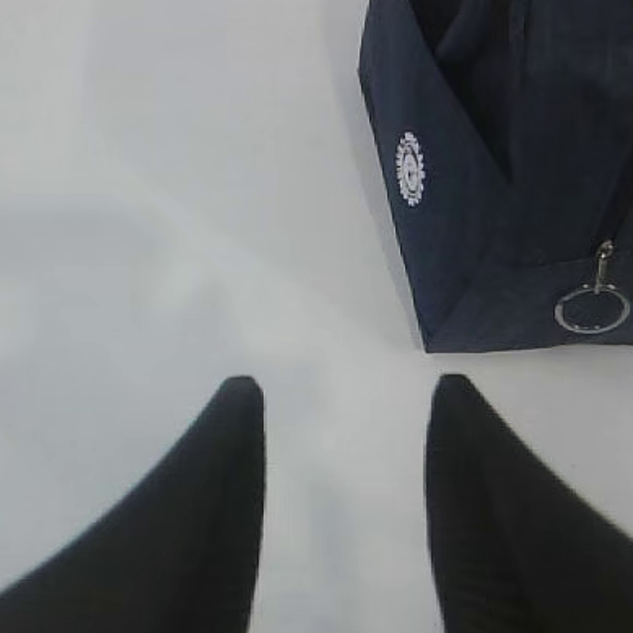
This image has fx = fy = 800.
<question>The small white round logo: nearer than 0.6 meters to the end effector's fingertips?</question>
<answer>Yes</answer>
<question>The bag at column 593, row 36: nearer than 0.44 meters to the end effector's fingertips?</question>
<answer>Yes</answer>
